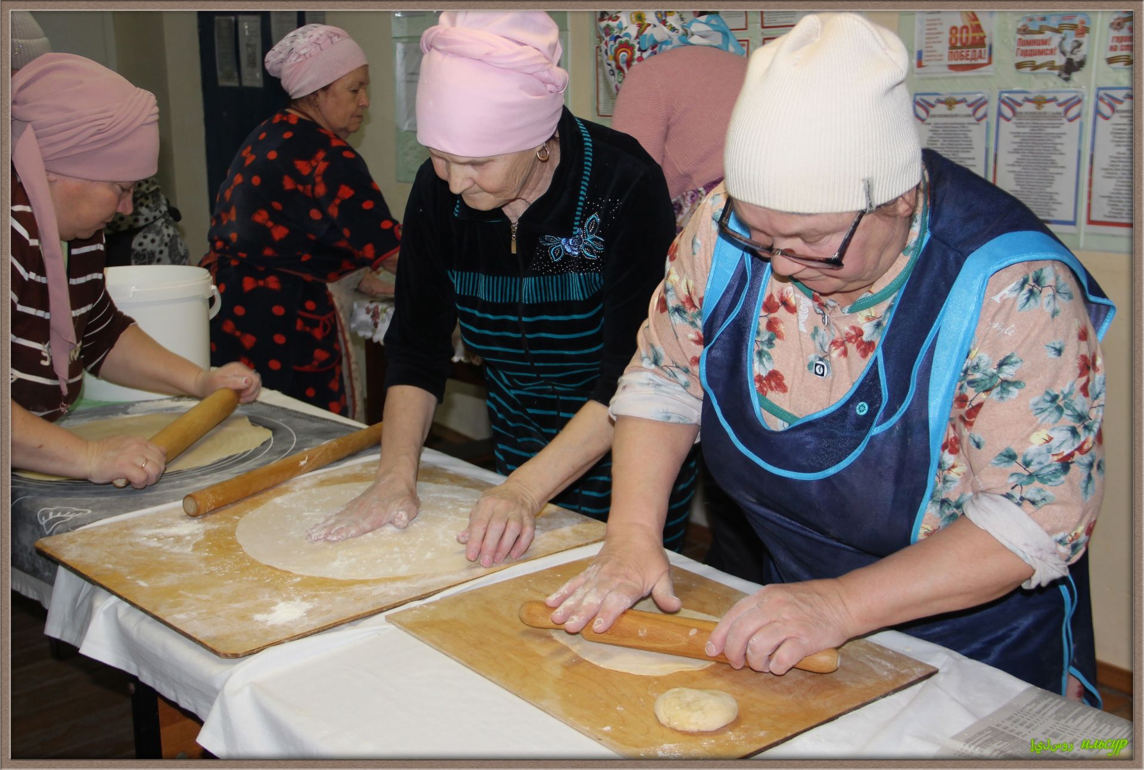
Lengthwise, the eyeglasses with dark frames comes in at around 0.14m.
The actual length of the flour dusted dough @ (156, 421) is close to 0.42m.
Lengthwise, the wooden rolling pin @ (662, 636) comes in at around 0.36m.
